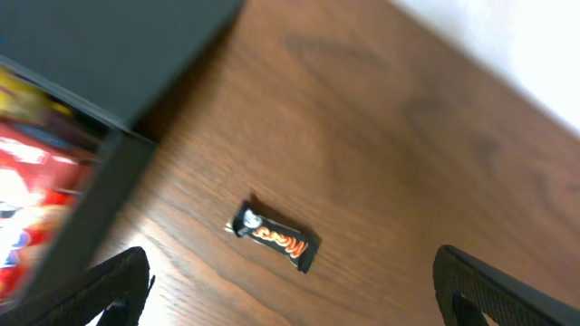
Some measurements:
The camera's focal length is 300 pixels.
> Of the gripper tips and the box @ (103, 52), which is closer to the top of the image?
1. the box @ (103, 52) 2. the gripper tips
1
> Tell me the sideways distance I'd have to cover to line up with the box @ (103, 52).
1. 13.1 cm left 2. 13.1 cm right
1
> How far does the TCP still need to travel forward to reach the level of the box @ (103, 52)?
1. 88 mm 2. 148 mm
2
